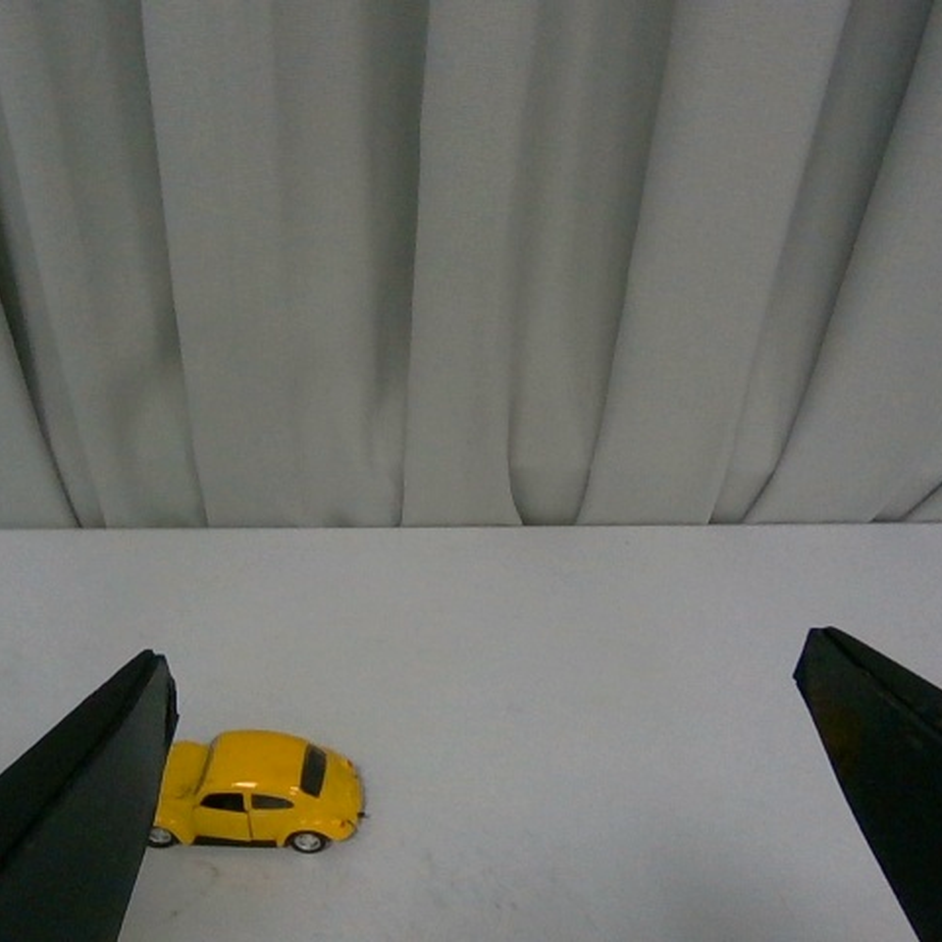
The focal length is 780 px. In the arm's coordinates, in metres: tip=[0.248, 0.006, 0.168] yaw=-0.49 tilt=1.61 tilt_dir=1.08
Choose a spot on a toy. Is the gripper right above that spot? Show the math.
Toy: at (256, 789)
Where the gripper would land: below the picture
Offset right in the picture ≈ -0.071 m
Offset up in the picture ≈ 0.165 m
Picture right, in the arm's axes = (cos(yaw), sin(yaw)) = (cos(-0.49), sin(-0.49)) = (0.882, -0.471)
Picture up, in the arm's axes = (-sin(yaw), cos(yaw)) = (0.471, 0.882)
Move = offset right · picture right + offset up · picture up = -0.071 · (0.882, -0.471) + 0.165 · (0.471, 0.882) = (0.015, 0.179) m
Target = tip + move = (0.248, 0.006) + (0.015, 0.179) = (0.263, 0.185) m
Distance to move = √(0.015² + 0.179²) = 0.180 m
Lined up (within 0.02 m)? 0.180 ≥ 0.02, so no
